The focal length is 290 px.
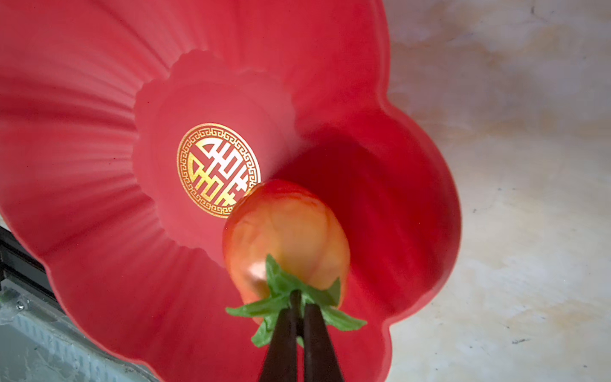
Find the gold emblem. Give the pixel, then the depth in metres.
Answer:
(218,169), 0.181 metres

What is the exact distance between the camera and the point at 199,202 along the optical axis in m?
0.196

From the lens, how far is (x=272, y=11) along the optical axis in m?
0.112

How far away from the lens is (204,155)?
0.592 ft

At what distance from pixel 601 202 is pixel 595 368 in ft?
0.296

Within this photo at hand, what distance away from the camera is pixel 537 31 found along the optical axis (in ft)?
0.374

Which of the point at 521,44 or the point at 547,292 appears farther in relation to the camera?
the point at 547,292

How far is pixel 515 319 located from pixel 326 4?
180 mm

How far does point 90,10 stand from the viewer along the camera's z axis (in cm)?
13.3

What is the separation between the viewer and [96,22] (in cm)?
13.9

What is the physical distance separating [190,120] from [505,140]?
17.0 centimetres

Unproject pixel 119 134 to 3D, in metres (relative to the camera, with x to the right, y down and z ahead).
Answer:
(-0.125, -0.036, 0.187)

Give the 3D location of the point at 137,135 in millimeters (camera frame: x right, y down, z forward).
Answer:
(-113, -36, 189)

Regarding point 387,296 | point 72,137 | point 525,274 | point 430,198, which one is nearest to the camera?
point 430,198

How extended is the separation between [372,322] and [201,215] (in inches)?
5.00

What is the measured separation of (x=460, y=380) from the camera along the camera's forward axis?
0.192m

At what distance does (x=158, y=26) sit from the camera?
14.4cm

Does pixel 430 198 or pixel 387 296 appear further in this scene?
pixel 387 296
